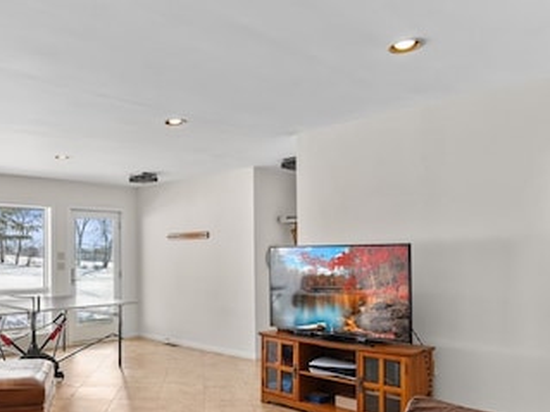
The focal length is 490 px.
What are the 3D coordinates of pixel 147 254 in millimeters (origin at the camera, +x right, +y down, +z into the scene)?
(-1911, 717, 7055)

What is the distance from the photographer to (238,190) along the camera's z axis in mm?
6043

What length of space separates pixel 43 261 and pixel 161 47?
4662 mm

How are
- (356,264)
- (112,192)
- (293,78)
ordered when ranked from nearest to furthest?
(293,78) → (356,264) → (112,192)

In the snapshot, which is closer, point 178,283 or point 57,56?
point 57,56

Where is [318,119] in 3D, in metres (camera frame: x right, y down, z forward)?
(0.29, -0.65, 4.08)

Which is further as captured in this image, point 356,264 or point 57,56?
point 356,264

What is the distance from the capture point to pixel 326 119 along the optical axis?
13.4ft

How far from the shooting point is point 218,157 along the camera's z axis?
5319mm

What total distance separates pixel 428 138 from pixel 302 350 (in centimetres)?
181

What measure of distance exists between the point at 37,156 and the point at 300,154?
2.64 metres

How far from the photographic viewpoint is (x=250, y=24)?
2341 mm

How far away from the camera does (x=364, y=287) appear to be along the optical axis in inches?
145

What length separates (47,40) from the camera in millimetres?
2264

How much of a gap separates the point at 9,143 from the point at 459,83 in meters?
3.58

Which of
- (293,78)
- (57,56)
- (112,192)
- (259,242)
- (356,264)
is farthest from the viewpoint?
(112,192)

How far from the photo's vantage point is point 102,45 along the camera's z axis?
239 centimetres

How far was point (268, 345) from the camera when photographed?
4090mm

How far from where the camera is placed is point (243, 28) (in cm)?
237

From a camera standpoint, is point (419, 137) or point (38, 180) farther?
point (38, 180)

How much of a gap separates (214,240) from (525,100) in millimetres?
3684

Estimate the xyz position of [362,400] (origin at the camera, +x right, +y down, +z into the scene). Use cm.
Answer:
(59, 137, 353)

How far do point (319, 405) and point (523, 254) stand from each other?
171cm
